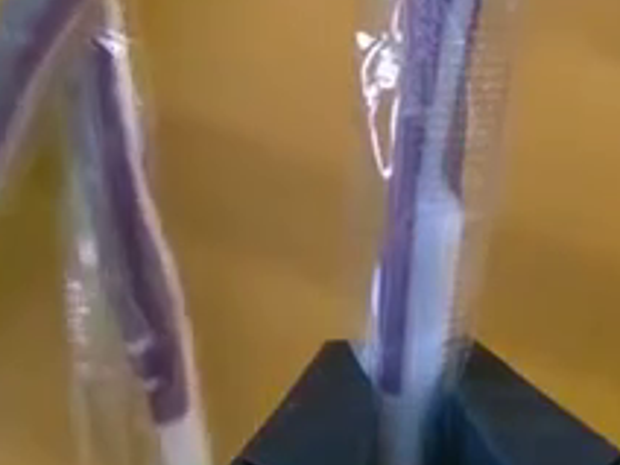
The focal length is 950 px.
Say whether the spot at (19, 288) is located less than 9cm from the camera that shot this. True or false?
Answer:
False.
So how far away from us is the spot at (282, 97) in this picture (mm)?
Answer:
132mm.
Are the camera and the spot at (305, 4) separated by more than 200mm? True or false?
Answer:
False.
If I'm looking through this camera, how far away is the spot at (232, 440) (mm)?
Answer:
136mm.
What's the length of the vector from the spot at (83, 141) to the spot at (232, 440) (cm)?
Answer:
4.7cm.
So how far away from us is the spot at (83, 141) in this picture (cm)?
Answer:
13.0cm.
